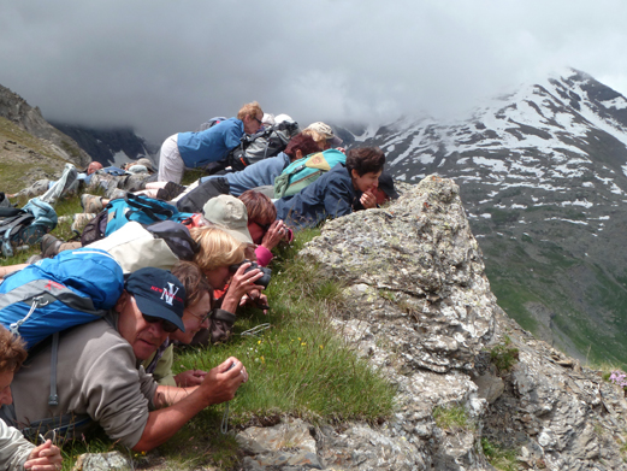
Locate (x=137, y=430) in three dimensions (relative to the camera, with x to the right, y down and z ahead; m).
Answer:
(-1.32, 1.46, 3.48)

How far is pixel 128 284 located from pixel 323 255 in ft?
14.3

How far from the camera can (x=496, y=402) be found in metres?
8.48

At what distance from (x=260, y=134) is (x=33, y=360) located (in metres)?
9.24

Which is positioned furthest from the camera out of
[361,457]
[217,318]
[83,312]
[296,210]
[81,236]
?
[296,210]

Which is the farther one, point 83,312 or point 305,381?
point 305,381

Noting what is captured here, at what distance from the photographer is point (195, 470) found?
3.64 metres

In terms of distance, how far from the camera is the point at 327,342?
5.46m

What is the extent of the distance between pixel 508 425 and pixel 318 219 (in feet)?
16.8

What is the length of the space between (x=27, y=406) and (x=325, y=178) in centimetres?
644

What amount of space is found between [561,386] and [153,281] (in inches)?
360

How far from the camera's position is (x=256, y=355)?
5.29 metres

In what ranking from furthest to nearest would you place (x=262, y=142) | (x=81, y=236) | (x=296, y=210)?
(x=262, y=142) > (x=296, y=210) > (x=81, y=236)

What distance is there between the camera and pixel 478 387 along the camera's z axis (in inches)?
307

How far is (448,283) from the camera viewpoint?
836 centimetres

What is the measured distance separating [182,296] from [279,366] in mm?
1782

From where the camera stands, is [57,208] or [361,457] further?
[57,208]

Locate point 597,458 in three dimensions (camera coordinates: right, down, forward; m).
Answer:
(5.52, 4.32, 8.93)

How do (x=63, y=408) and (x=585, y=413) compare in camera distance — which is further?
(x=585, y=413)

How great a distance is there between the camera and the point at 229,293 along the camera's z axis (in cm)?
552

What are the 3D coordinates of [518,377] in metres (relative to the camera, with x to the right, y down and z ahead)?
(4.02, 2.79, 9.04)

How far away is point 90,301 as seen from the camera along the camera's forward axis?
3.32m

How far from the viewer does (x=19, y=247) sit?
8.40 metres
